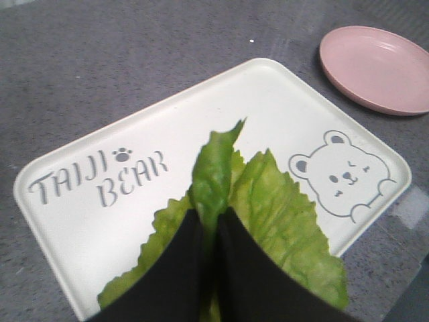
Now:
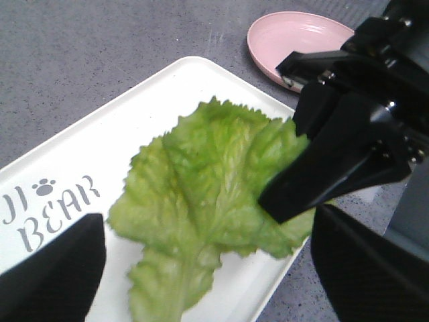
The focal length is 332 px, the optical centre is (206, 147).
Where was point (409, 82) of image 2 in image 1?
moved
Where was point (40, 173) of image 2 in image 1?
[120, 142]
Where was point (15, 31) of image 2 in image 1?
[110, 17]
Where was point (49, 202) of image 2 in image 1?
[125, 168]
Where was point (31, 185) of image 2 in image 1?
[111, 151]
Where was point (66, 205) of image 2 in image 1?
[139, 173]
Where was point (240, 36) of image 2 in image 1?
[311, 44]
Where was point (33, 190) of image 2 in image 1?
[113, 155]
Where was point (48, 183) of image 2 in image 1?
[126, 152]
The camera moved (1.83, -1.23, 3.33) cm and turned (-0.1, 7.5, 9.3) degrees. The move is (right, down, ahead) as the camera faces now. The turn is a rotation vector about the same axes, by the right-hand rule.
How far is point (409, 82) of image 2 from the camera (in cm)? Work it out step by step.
Same point in image 1: it moved, so can't triangulate
Depth by eye ≈ 14.5 cm
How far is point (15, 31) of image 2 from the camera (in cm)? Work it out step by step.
Same point in image 1: (110, 17)
Lens distortion: small
Without the rotation = (110, 17) rotated by (0.1, -7.5, -9.3) degrees = (39, 31)
Shift in x = 39 − 15 = 24 px
Pixels from centre = 39 − 206 = -167 px
Depth = (focal length × move right − pixels from centre × move ahead) ÷ shift = (332 × 1.83 − (-167) × 3.33) ÷ 24 = (607.56 − (-556.11)) ÷ 24 = 1163.67 ÷ 24 = 48.5 cm
